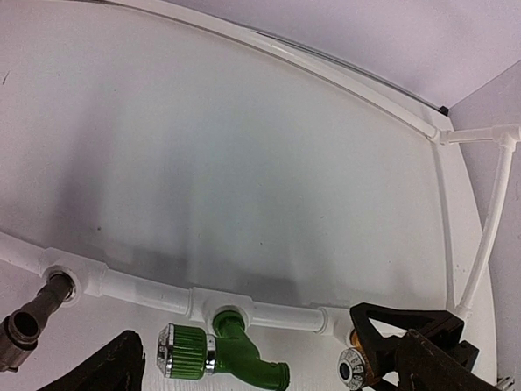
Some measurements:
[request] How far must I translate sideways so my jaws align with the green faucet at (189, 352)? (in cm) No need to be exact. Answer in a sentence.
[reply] To line the gripper up with the green faucet at (189, 352), it needs to move 5 centimeters to the left.
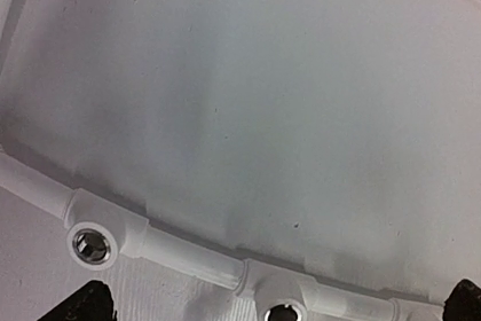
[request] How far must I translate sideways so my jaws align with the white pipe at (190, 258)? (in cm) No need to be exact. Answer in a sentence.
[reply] To line the gripper up with the white pipe at (190, 258), it needs to move 7 centimeters to the left.
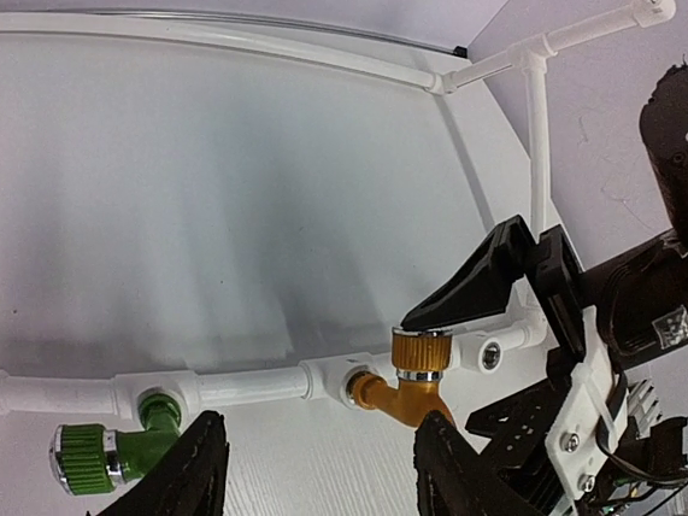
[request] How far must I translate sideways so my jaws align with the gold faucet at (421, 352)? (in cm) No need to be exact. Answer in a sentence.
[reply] To line the gripper up with the gold faucet at (421, 352), it needs to move 6 centimeters to the right.
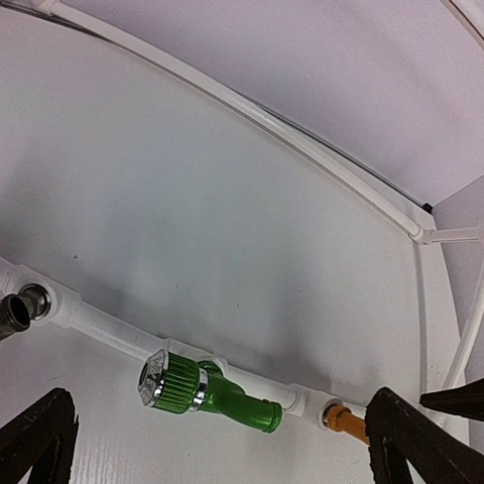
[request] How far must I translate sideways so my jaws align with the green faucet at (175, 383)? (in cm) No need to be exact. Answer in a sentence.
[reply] To line the gripper up with the green faucet at (175, 383), it needs to move 3 centimeters to the left.
